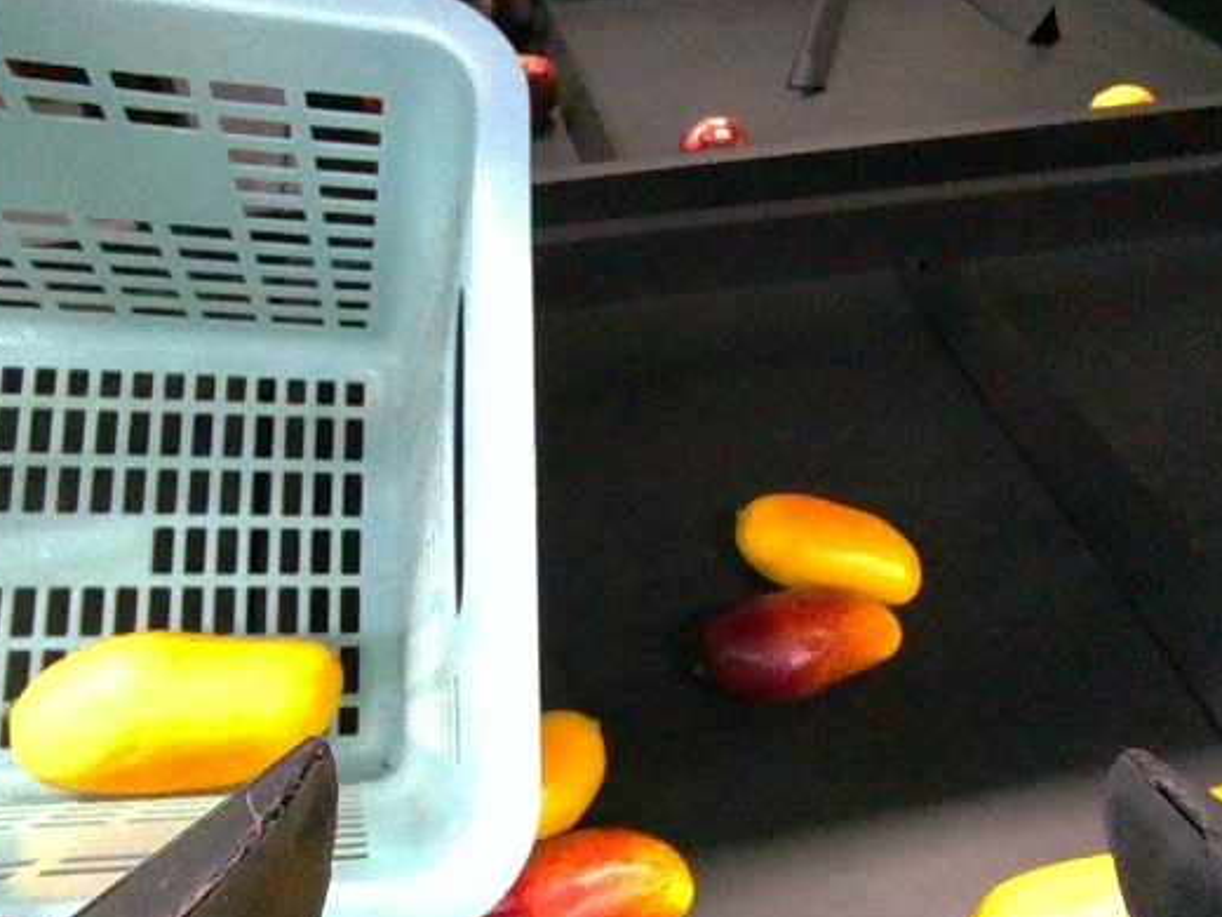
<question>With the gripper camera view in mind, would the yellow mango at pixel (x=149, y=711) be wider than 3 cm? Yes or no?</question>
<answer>yes</answer>
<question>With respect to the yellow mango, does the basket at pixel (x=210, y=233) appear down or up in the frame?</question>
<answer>up</answer>
